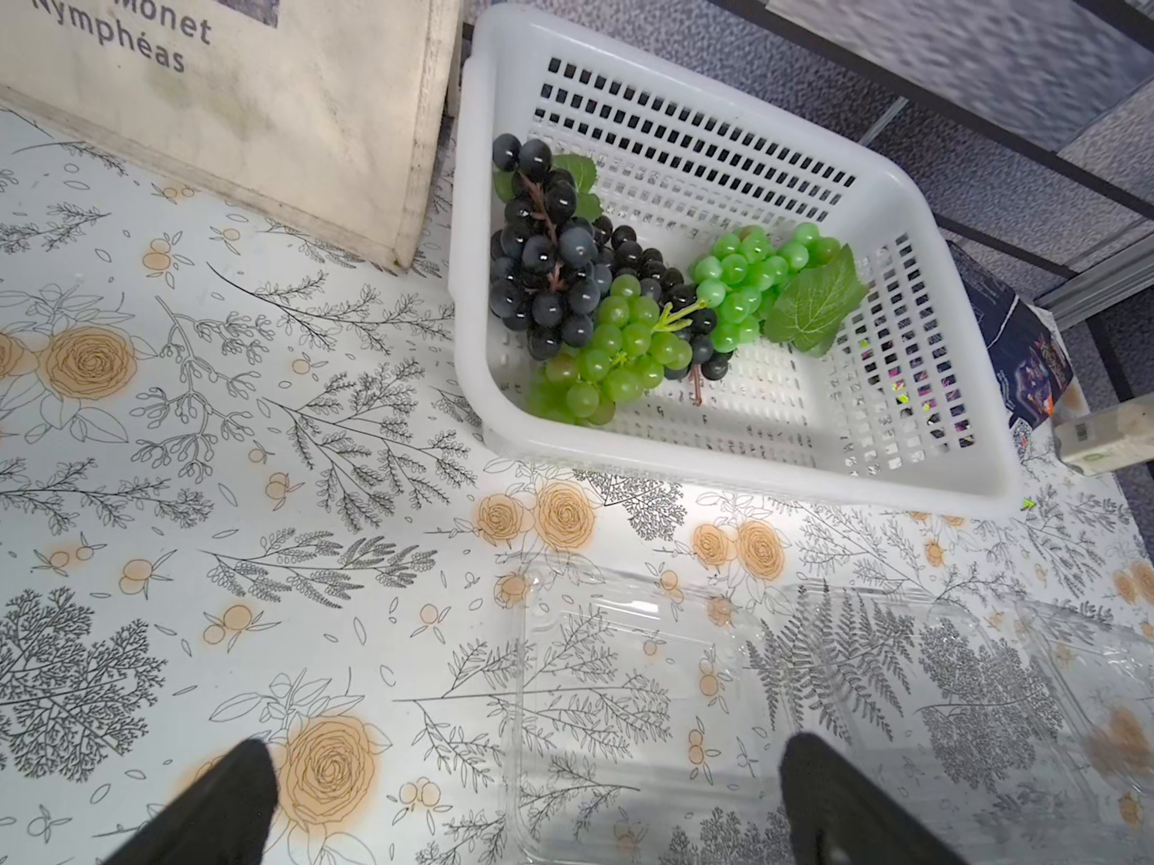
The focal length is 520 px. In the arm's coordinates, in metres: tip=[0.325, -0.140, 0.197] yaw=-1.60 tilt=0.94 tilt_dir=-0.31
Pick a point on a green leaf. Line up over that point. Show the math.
Green leaf: at (826, 292)
Spot straight below the gripper: (391, 728)
Offset right in the picture ≈ 0.270 m
Offset up in the picture ≈ 0.263 m
Picture right, in the arm's axes = (cos(yaw), sin(yaw)) = (cos(-1.60), sin(-1.60)) = (-0.029, -1.000)
Picture up, in the arm's axes = (-sin(yaw), cos(yaw)) = (1.000, -0.029)
Move = offset right × picture right + offset up × picture up = 0.270 × (-0.029, -1.000) + 0.263 × (1.000, -0.029) = (0.255, -0.278) m
Target = tip + move = (0.325, -0.140) + (0.255, -0.278) = (0.580, -0.418) m
Length of the move = √(0.255² + (-0.278)²) = 0.377 m
Lined up before moving (within 0.02 m)? 0.377 ≥ 0.02, so no
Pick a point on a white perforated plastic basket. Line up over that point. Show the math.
White perforated plastic basket: at (872, 424)
Spot straight below the gripper: (391, 728)
Offset right in the picture ≈ 0.320 m
Offset up in the picture ≈ 0.184 m
Picture right, in the arm's axes = (cos(yaw), sin(yaw)) = (cos(-1.60), sin(-1.60)) = (-0.029, -1.000)
Picture up, in the arm's axes = (-sin(yaw), cos(yaw)) = (1.000, -0.029)
Move = offset right × picture right + offset up × picture up = 0.320 × (-0.029, -1.000) + 0.184 × (1.000, -0.029) = (0.175, -0.325) m
Target = tip + move = (0.325, -0.140) + (0.175, -0.325) = (0.500, -0.465) m
Length of the move = √(0.175² + (-0.325)²) = 0.369 m
Lined up before moving (within 0.02 m)? 0.369 ≥ 0.02, so no
